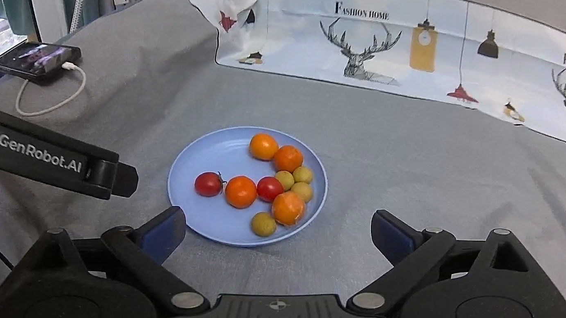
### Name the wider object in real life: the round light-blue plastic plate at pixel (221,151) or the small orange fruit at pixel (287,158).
the round light-blue plastic plate

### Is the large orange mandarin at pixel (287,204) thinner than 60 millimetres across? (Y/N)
Y

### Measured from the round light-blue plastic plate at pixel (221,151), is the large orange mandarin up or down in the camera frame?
down

